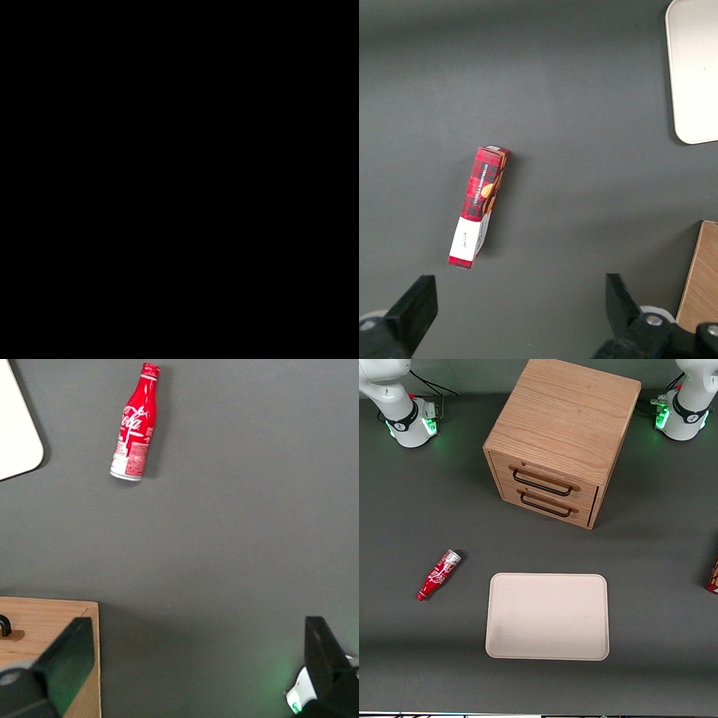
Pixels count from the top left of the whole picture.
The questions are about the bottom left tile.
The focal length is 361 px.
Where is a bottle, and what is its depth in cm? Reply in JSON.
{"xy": [134, 421], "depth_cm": 58.1}
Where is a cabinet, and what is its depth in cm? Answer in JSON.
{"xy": [3, 635], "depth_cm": 55.2}
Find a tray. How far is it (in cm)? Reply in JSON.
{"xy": [19, 453], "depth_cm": 62.9}
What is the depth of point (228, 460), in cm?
63.3
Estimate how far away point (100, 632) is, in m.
0.694
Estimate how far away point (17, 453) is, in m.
0.629
